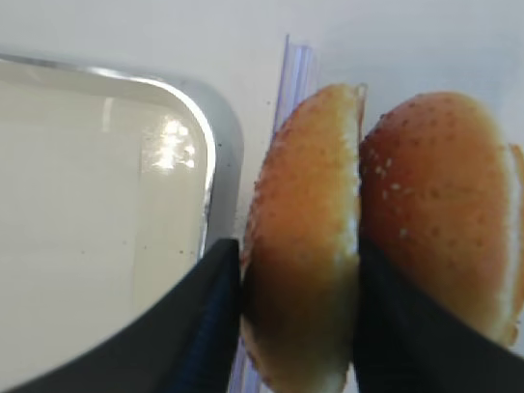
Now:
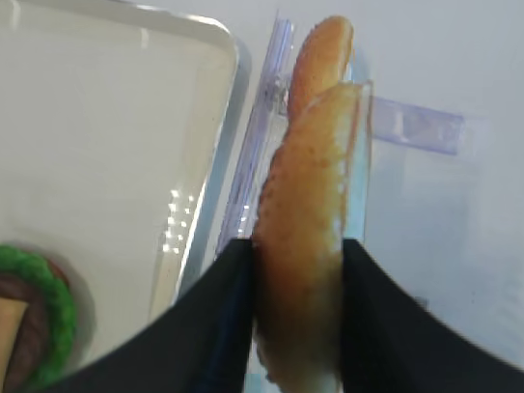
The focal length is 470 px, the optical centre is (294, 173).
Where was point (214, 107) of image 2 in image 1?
[181, 229]
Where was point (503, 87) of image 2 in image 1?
out of view
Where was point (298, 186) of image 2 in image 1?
moved
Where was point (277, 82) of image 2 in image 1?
hidden
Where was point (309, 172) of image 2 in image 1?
moved
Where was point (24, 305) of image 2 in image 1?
out of view
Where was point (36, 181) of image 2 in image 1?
out of view
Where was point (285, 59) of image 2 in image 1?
hidden
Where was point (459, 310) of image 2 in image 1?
out of view
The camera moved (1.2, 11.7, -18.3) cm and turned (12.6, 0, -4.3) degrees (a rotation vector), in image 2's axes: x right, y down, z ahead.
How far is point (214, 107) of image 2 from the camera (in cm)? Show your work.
Same point in image 1: (181, 229)
Lens distortion: small
With the camera's turn undone = (181, 229) rotated by (-12.6, 0, 4.3) degrees = (167, 329)
Disparity in y = 329 - 107 = 222 px
Pixels from centre = 329 - 173 = 156 px
Depth = (focal length * move down - pixels from centre * move ahead) / disparity = (470 * 11.7 - 156 * (-18.3)) / 222 = (5499 - (-2854.8)) / 222 = 8353.8 / 222 = 37.6 cm
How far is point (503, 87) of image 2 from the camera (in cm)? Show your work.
Same point in image 1: out of view, so can't triangulate
Depth by eye ≈ 37.6 cm
